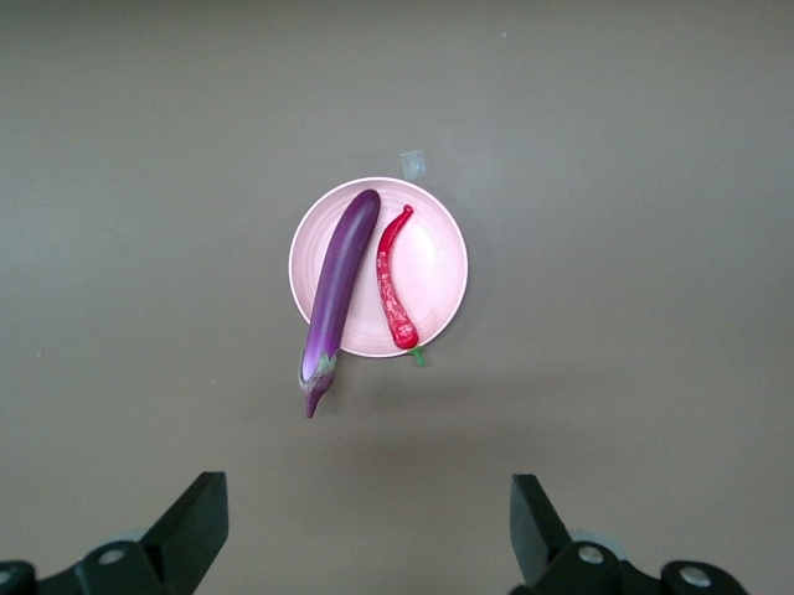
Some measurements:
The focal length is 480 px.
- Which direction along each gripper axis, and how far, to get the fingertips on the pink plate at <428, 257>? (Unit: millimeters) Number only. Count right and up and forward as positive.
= (+41, +80, +386)
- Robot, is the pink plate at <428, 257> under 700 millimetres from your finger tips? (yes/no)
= yes
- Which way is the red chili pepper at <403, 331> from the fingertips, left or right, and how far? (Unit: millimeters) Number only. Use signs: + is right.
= +13
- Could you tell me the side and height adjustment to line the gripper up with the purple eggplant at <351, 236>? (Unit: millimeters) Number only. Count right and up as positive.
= (-43, +102)
